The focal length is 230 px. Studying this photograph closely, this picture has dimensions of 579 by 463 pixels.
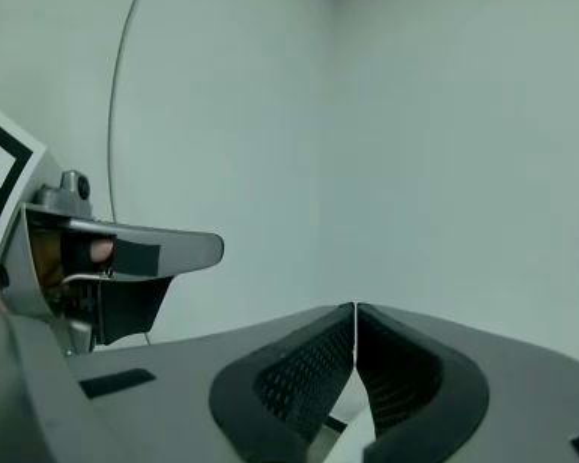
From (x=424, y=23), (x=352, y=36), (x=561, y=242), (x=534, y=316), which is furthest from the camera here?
(x=352, y=36)

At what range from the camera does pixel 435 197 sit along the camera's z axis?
624 mm

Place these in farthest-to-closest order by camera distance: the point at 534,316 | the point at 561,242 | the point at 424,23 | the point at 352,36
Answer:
1. the point at 352,36
2. the point at 424,23
3. the point at 534,316
4. the point at 561,242

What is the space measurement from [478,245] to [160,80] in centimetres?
98.8

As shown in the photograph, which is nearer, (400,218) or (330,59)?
(400,218)

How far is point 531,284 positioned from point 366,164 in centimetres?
70.5

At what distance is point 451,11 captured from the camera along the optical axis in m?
0.462

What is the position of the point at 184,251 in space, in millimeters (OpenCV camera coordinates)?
(-65, 13, 144)

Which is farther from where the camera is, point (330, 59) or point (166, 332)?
point (330, 59)

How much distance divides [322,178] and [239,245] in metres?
0.464

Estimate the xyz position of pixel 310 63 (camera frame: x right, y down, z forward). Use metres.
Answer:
(0.050, -0.697, 0.808)

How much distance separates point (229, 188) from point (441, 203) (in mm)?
656

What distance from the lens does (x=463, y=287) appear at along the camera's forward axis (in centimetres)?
58.0

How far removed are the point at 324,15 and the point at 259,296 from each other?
4.128 ft

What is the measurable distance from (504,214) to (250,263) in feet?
2.616

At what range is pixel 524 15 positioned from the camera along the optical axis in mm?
277

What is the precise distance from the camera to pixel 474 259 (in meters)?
0.550

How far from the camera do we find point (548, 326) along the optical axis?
0.386 metres

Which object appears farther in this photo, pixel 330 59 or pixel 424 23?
pixel 330 59

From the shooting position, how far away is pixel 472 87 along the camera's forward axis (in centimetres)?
47.9

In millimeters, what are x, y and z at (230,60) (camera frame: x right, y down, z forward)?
(-205, -492, 586)

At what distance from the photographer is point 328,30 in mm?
849

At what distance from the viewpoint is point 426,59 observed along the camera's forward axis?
1.887 feet
